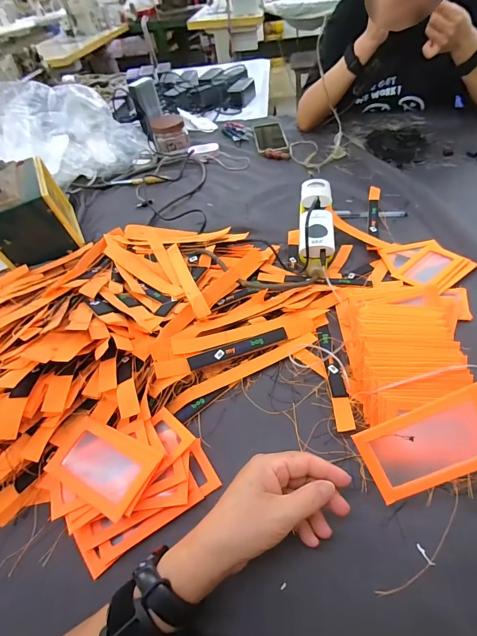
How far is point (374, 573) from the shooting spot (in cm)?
25.5

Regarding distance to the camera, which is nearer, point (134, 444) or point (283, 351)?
point (134, 444)

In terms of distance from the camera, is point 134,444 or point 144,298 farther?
point 144,298

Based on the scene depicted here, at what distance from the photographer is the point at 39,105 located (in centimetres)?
86.9

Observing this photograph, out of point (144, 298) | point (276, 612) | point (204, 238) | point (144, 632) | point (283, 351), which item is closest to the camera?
point (144, 632)

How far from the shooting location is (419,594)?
23.7cm

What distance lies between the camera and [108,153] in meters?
0.89

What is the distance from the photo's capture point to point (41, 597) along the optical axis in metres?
0.29

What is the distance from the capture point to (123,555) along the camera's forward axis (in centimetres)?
30.3

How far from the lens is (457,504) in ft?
0.91

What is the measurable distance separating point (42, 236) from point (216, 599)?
2.122 feet

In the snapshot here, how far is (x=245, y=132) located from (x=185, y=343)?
2.389 feet

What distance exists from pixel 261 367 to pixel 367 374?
0.450ft

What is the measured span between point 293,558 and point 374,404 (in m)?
0.17

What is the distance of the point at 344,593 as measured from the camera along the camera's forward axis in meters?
0.25

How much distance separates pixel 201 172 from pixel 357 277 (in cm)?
50.5

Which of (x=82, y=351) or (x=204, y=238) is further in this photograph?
(x=204, y=238)

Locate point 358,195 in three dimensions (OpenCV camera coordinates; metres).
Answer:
(0.248, -0.244, 0.684)

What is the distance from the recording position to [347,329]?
44.6 centimetres

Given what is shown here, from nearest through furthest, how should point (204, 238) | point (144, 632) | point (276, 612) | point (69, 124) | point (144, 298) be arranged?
point (144, 632) < point (276, 612) < point (144, 298) < point (204, 238) < point (69, 124)

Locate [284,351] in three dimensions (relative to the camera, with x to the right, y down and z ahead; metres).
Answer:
(0.064, 0.049, 0.441)

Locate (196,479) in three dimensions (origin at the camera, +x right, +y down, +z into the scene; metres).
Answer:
(-0.043, 0.175, 0.340)

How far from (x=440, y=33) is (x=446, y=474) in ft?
2.64
